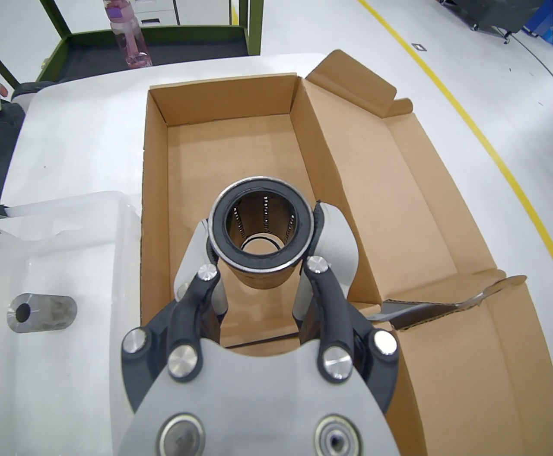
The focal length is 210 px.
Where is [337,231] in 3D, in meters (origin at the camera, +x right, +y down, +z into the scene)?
(0.034, 0.006, 0.103)

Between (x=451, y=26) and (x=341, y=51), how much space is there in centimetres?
318.4

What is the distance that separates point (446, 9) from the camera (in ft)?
7.212

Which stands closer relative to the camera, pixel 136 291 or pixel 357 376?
pixel 357 376

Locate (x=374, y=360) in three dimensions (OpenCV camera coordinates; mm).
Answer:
(33, 45, 63)

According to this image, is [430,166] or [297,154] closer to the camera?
[297,154]

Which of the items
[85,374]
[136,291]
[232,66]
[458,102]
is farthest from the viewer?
[458,102]

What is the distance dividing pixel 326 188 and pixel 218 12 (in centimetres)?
182.9

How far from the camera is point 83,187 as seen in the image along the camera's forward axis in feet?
0.947

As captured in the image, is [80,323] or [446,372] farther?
[80,323]

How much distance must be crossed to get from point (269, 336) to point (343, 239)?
0.120m

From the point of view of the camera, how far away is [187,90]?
0.283 meters

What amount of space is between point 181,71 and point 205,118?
147 mm

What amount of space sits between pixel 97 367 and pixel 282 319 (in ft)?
0.688

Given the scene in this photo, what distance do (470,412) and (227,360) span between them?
0.285 meters

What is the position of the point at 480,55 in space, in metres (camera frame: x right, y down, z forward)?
(2.116, -1.648, 1.798)

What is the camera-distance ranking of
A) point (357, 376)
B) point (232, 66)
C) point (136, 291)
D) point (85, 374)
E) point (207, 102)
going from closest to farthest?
point (357, 376), point (136, 291), point (85, 374), point (207, 102), point (232, 66)

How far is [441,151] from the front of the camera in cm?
118.9

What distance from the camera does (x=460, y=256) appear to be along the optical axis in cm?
29.8

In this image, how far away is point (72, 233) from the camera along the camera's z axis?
222 mm

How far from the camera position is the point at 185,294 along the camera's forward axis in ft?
0.263

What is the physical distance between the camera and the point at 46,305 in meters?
0.187

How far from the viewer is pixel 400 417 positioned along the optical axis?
0.571 ft
